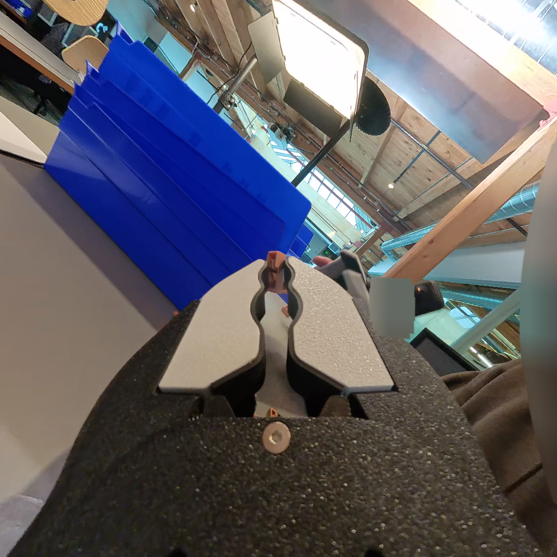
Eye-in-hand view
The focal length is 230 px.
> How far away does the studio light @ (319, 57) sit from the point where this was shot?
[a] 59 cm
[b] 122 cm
[a]
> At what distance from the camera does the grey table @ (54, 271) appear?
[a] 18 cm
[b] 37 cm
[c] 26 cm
[a]
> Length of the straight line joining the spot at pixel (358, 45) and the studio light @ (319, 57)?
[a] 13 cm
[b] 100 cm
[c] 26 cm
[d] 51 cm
[a]
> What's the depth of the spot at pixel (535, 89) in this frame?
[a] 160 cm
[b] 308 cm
[a]
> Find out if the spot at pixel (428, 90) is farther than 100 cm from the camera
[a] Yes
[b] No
[a]
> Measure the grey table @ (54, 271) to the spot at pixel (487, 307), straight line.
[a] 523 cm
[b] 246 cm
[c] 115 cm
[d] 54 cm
[a]
